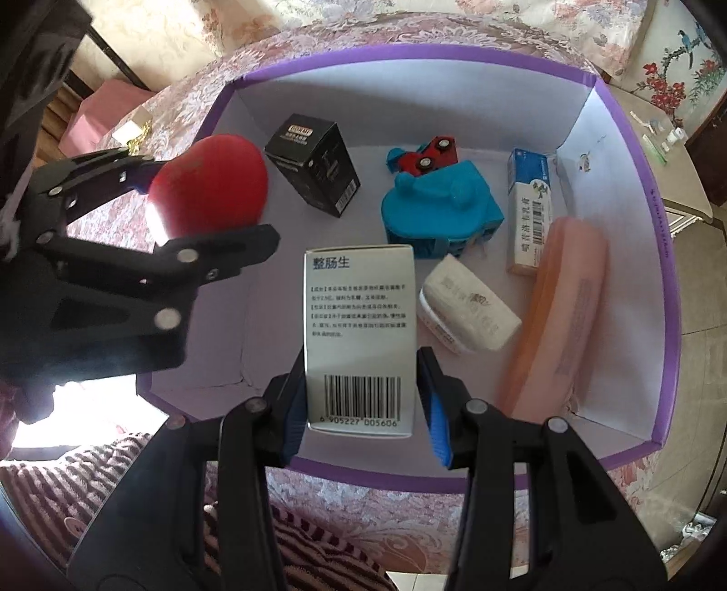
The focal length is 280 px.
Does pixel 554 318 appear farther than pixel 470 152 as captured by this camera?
No

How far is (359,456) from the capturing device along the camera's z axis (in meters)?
0.113

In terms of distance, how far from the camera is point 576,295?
14.3cm

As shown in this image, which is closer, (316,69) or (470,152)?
(316,69)

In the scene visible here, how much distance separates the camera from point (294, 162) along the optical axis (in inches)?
6.24

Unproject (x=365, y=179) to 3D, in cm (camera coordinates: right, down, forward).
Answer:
(-0.2, -9.4, 24.1)

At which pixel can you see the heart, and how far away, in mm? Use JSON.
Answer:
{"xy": [209, 184], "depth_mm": 97}

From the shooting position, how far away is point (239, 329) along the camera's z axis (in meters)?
0.227

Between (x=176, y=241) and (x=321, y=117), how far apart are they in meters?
0.188

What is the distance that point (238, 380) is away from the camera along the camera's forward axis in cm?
21.8

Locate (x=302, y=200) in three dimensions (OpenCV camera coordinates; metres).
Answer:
(-0.061, -0.078, 0.249)

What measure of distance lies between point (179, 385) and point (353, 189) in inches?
8.00

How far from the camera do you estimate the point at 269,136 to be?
0.238 metres

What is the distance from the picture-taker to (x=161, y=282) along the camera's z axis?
0.071 meters

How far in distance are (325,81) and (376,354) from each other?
198mm

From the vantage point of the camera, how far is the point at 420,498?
0.581ft

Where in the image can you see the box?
(632,140)

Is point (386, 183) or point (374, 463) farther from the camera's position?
point (386, 183)

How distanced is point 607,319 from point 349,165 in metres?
0.222
